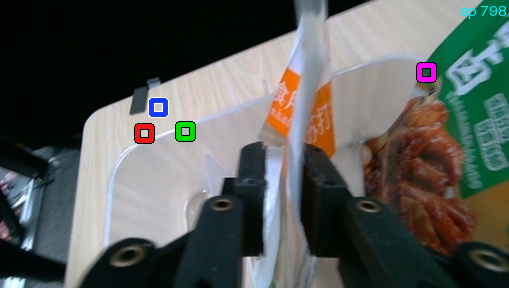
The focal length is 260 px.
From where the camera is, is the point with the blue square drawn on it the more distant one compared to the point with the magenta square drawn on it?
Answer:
yep
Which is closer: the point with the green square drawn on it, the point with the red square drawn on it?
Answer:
point with the green square drawn on it
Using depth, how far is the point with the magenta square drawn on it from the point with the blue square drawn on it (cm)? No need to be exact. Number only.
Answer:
30
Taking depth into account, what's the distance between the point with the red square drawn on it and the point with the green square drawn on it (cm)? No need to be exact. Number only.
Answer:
16
